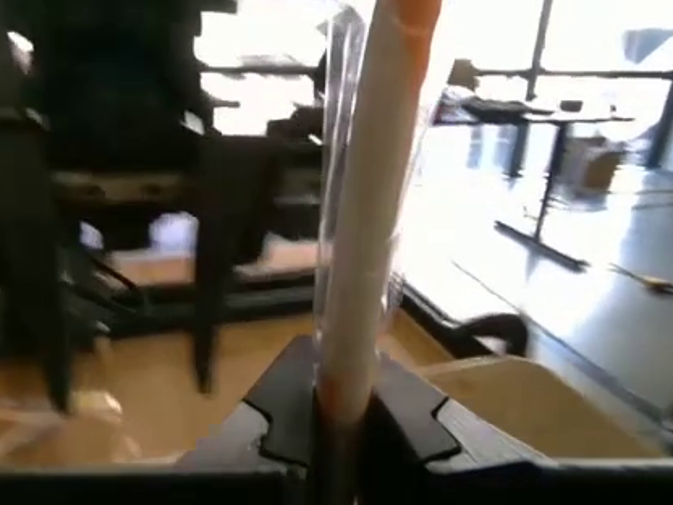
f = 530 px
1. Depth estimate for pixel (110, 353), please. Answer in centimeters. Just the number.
45.5
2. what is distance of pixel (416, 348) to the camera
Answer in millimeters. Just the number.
504
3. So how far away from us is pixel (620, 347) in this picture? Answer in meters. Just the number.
2.203
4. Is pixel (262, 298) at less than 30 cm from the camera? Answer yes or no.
No.
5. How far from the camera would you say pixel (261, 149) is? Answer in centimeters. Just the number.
16.7
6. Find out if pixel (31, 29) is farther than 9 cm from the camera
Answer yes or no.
Yes.
